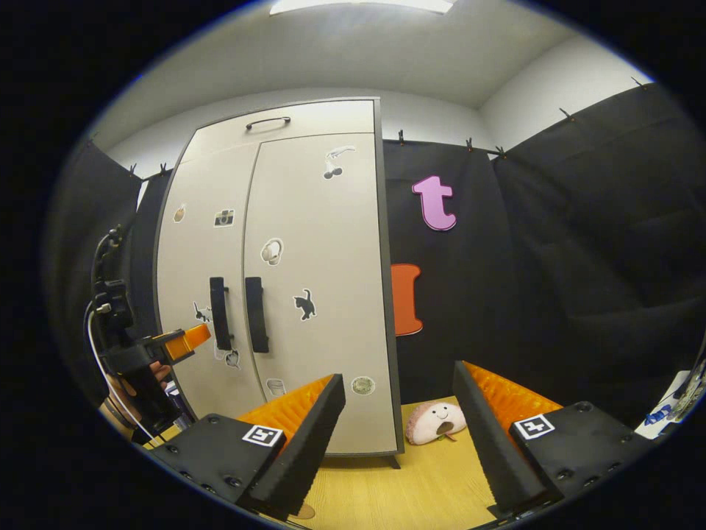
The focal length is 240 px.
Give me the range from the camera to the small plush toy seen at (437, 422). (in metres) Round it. About 0.59 metres from the camera.
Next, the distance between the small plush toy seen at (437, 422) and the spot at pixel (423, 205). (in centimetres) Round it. Roughly 101 centimetres.
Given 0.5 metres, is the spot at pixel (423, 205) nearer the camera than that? No.
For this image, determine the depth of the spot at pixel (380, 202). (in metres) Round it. I'd say 0.44 metres.
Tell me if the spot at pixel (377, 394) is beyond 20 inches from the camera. No.
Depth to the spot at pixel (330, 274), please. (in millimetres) Somewhere near 420 millimetres.
